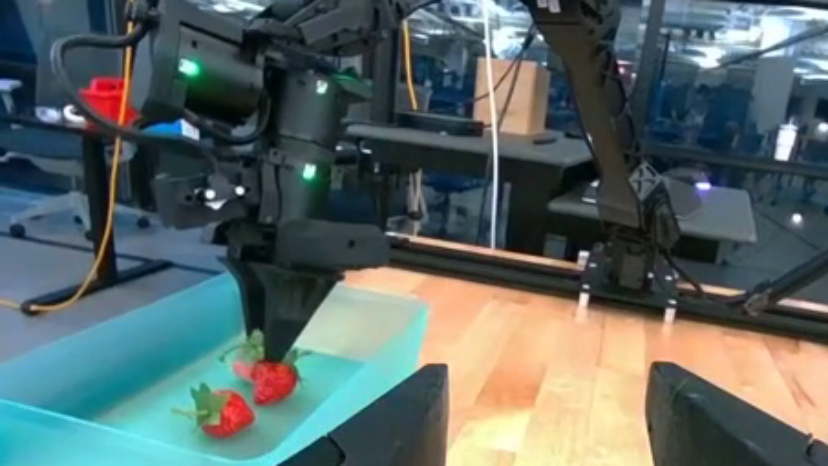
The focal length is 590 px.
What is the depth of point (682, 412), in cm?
8.8
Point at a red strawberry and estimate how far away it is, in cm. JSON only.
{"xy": [222, 413], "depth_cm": 40.0}
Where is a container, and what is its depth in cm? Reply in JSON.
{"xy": [86, 439], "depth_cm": 30.2}
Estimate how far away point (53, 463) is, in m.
0.318
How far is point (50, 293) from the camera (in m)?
2.915
